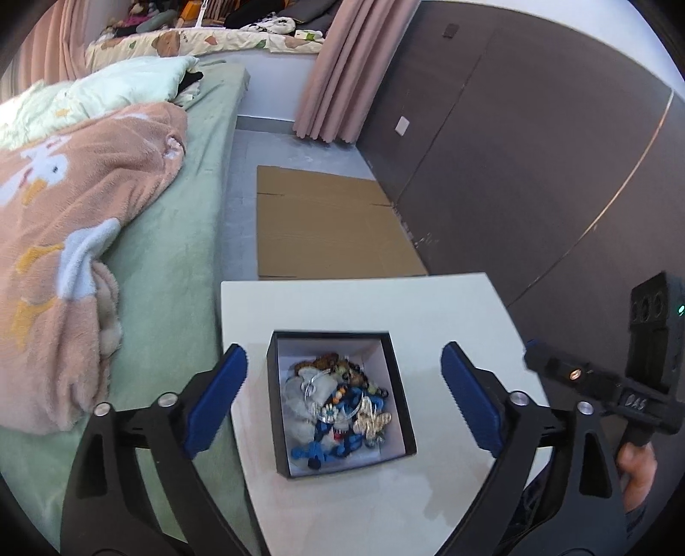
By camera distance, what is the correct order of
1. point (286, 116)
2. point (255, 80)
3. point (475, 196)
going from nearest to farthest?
point (475, 196)
point (255, 80)
point (286, 116)

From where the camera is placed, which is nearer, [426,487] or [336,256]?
[426,487]

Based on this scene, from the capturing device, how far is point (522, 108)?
605mm

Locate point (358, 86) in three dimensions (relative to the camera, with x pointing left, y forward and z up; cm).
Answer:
(-9.9, 129.7, 113.9)

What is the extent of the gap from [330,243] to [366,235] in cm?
19.1

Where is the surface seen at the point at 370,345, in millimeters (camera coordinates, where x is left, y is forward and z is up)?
(-26, 243, -67)

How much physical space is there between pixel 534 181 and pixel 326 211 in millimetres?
860

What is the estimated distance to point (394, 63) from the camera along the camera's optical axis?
1216mm

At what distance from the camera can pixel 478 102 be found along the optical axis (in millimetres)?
775

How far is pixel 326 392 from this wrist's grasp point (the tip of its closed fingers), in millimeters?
103

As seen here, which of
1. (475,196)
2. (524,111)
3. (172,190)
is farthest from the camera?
(475,196)

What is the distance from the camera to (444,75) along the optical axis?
89.9 cm

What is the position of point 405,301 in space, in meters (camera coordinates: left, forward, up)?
(-0.085, 0.351, -0.037)

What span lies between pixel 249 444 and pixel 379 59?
1.714 meters

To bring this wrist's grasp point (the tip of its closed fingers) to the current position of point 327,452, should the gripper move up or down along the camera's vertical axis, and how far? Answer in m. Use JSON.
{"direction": "down", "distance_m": 0.112}

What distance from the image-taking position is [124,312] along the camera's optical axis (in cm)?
20.8

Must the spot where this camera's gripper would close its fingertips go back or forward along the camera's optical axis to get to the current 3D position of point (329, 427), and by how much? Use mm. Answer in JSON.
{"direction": "forward", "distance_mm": 63}

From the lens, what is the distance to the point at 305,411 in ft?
0.653

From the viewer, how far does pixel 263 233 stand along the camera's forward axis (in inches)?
37.77

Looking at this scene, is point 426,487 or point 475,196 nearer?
point 426,487

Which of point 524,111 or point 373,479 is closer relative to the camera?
point 373,479

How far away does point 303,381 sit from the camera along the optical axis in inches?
8.52

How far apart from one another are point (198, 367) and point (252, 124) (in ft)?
5.415

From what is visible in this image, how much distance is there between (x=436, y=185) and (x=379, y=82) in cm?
83.2

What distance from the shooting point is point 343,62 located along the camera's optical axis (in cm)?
110.1

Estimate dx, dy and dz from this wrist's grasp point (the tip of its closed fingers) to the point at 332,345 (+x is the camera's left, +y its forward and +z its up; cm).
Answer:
(0.9, 10.3, -3.0)

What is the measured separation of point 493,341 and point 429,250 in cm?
78.9
